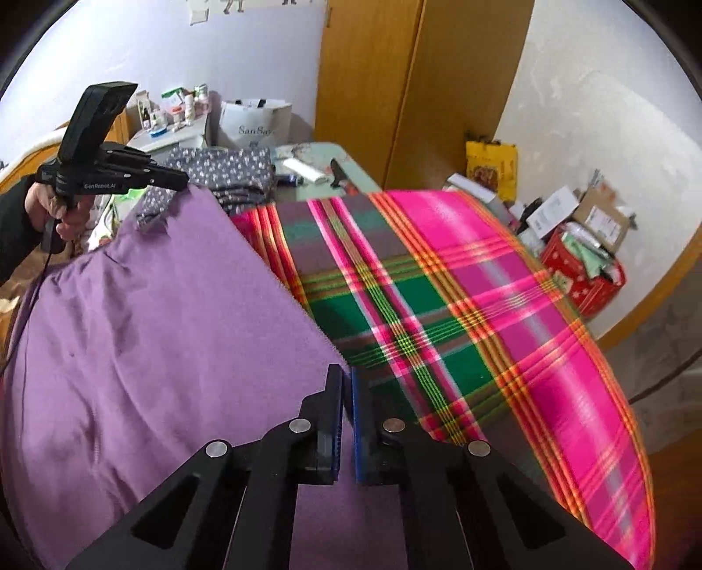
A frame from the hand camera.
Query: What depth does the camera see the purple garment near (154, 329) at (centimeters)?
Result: Close to 17.2 cm.
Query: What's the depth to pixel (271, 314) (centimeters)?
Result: Roughly 18.6 cm from the viewpoint.
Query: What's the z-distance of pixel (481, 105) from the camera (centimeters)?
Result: The camera is 79.4 cm from pixel (481, 105).
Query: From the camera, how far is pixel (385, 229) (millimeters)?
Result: 281 mm or so.
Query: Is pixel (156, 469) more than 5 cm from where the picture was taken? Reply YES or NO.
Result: YES
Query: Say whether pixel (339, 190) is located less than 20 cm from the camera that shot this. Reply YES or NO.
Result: NO
